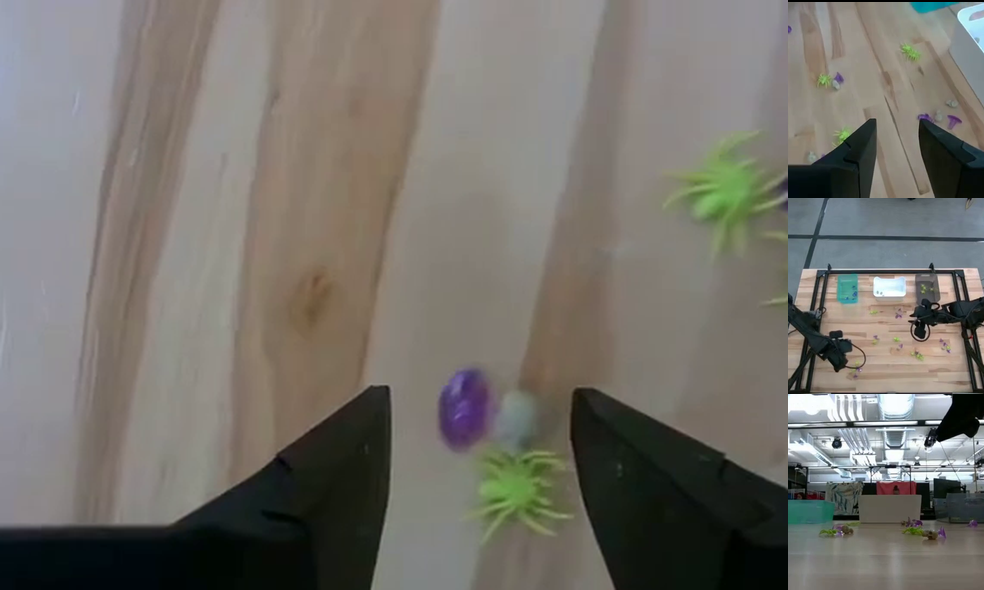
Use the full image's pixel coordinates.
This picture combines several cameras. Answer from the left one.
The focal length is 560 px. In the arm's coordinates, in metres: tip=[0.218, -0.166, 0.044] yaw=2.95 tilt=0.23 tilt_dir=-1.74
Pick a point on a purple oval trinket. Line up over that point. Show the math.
Purple oval trinket: pixel (464, 407)
Going straight down, the gripper lands at: (469, 359)
Error right in the picture ≈ -0.001 m
Error up in the picture ≈ -0.015 m
Picture right, in the arm's axes = (cos(yaw), sin(yaw)) = (cos(2.95), sin(2.95)) = (-0.982, 0.190)
Picture up, in the arm's axes = (-sin(yaw), cos(yaw)) = (-0.190, -0.982)
Move = error right × picture right + error up × picture up = -0.001 × (-0.982, 0.190) + (-0.015) × (-0.190, -0.982) = (0.004, 0.015) m
New position = tip + move = (0.218, -0.166) + (0.004, 0.015) = (0.222, -0.151) m
Length of the move = √(0.004² + 0.015²) = 0.016 m
Lined up before moving (within 0.02 m)? 0.016 < 0.02, so yes
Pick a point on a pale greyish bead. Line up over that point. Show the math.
Pale greyish bead: pixel (520, 417)
Going straight down, the gripper lands at: (469, 359)
Error right in the picture ≈ 0.016 m
Error up in the picture ≈ -0.017 m
Picture right, in the arm's axes = (cos(yaw), sin(yaw)) = (cos(2.95), sin(2.95)) = (-0.982, 0.190)
Picture up, in the arm's axes = (-sin(yaw), cos(yaw)) = (-0.190, -0.982)
Move = error right × picture right + error up × picture up = 0.016 × (-0.982, 0.190) + (-0.017) × (-0.190, -0.982) = (-0.012, 0.020) m
New position = tip + move = (0.218, -0.166) + (-0.012, 0.020) = (0.206, -0.146) m
Length of the move = √((-0.012)² + 0.020²) = 0.023 m
Lined up before moving (within 0.02 m)? 0.023 ≥ 0.02, so no
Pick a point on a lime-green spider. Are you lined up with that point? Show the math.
Lime-green spider: pixel (520, 489)
Going straight down, the gripper lands at: (469, 359)
Error right in the picture ≈ 0.016 m
Error up in the picture ≈ -0.040 m
Picture right, in the arm's axes = (cos(yaw), sin(yaw)) = (cos(2.95), sin(2.95)) = (-0.982, 0.190)
Picture up, in the arm's axes = (-sin(yaw), cos(yaw)) = (-0.190, -0.982)
Move = error right × picture right + error up × picture up = 0.016 × (-0.982, 0.190) + (-0.040) × (-0.190, -0.982) = (-0.008, 0.042) m
New position = tip + move = (0.218, -0.166) + (-0.008, 0.042) = (0.210, -0.124) m
Length of the move = √((-0.008)² + 0.042²) = 0.043 m
Lined up (within 0.02 m)? 0.043 ≥ 0.02, so no
